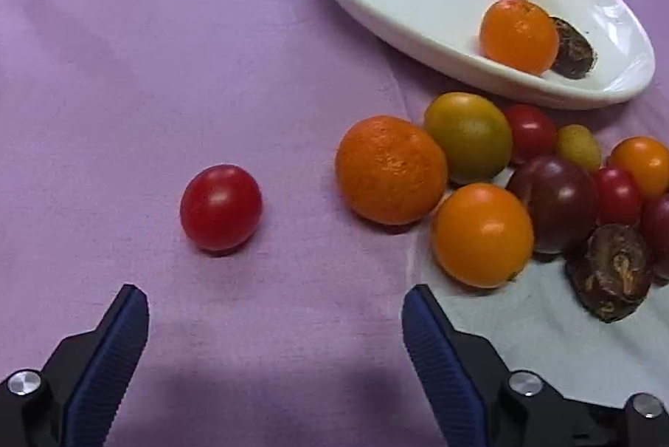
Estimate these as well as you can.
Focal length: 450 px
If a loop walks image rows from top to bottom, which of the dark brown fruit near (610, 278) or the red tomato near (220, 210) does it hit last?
The dark brown fruit.

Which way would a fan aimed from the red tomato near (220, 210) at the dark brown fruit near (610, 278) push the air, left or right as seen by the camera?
Right.

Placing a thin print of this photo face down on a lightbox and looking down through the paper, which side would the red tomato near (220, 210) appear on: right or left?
Right.

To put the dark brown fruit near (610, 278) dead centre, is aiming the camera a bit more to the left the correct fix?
No.

